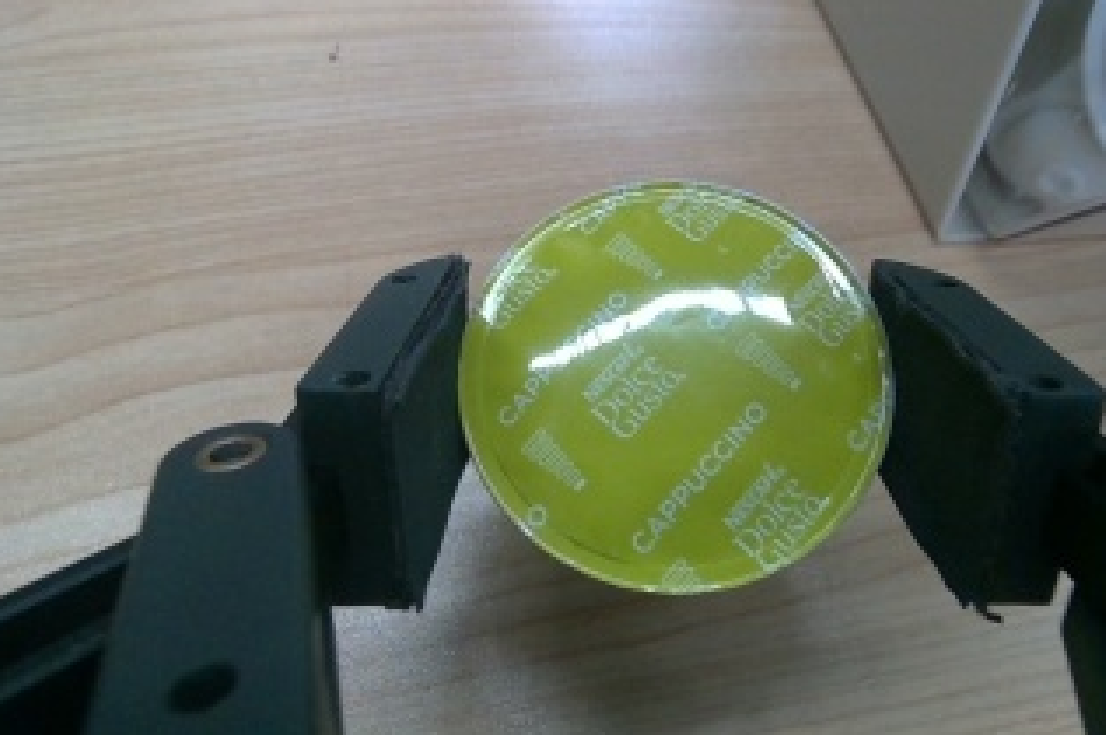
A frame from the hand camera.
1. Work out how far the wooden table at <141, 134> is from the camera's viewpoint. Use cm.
17.6
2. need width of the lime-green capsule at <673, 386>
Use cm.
4.8
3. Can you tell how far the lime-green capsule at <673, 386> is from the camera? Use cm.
8.3
